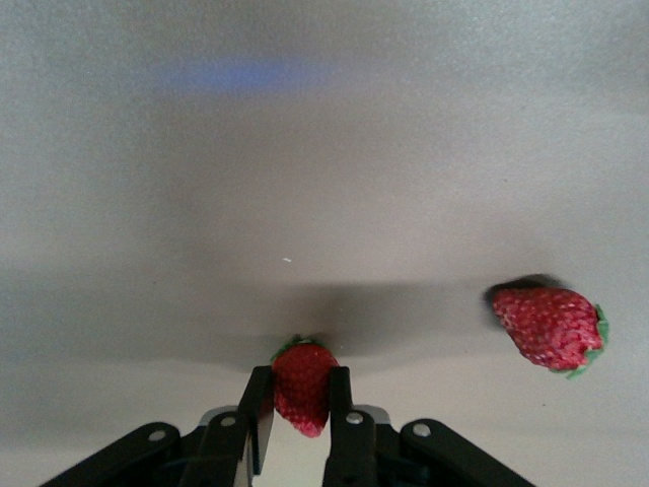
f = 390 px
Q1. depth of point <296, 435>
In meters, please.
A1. Approximately 0.210 meters.

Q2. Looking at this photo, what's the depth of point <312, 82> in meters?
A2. Approximately 0.110 meters.

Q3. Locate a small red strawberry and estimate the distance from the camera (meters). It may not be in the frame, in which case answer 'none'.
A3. <303, 383>, 0.148 meters

